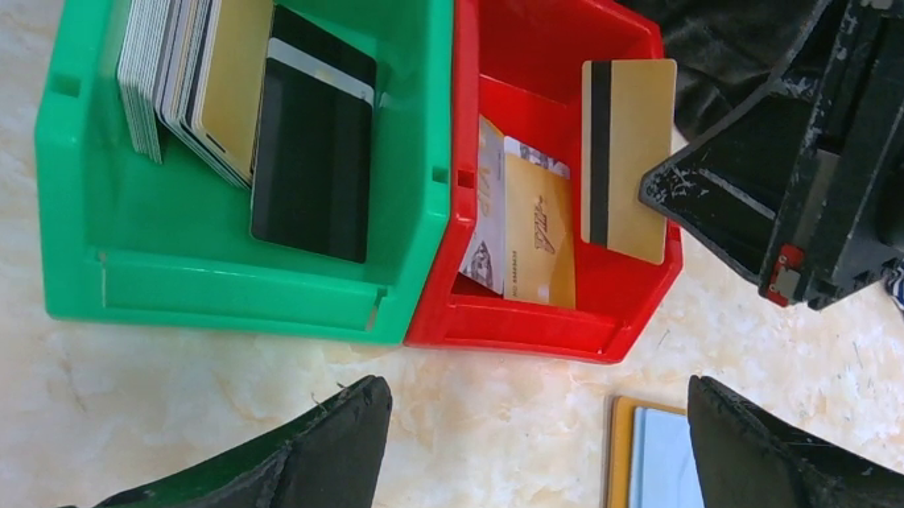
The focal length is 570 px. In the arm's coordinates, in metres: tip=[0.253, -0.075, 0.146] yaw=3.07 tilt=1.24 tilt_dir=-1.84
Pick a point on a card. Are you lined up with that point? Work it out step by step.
Card: at (627, 85)
Going straight down, the gripper lands at: (387, 436)
Gap right in the image: about 0.057 m
Gap up in the image: about 0.138 m
Image right, in the arm's axes = (cos(yaw), sin(yaw)) = (cos(3.07), sin(3.07)) = (-0.997, 0.072)
Image up, in the arm's axes = (-sin(yaw), cos(yaw)) = (-0.072, -0.997)
Move = gap right * image right + gap up * image up = 0.057 * (-0.997, 0.072) + 0.138 * (-0.072, -0.997) = (-0.067, -0.133) m
Target = tip + move = (0.253, -0.075) + (-0.067, -0.133) = (0.186, -0.208) m
Distance to move = sqrt((-0.067)^2 + (-0.133)^2) = 0.149 m
Lined up (within 0.02 m)? 0.149 >= 0.02, so no
